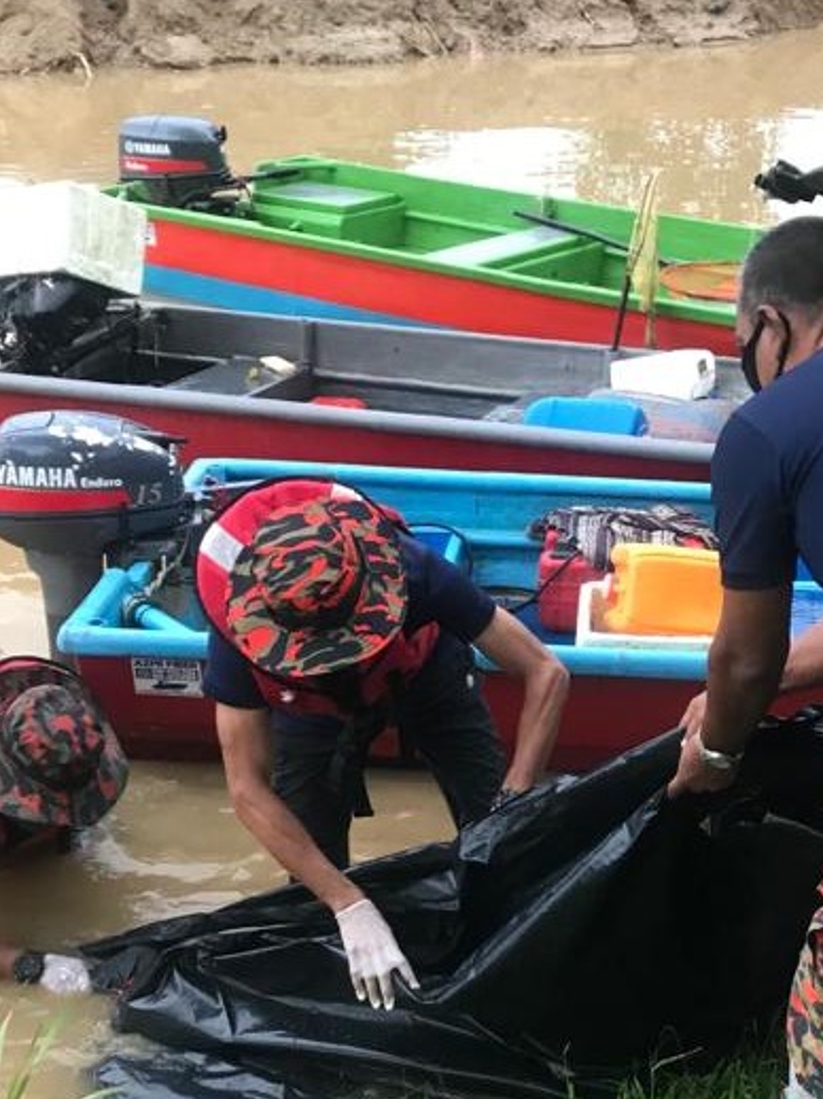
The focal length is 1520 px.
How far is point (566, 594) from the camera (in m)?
4.86
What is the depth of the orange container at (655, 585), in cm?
454.3
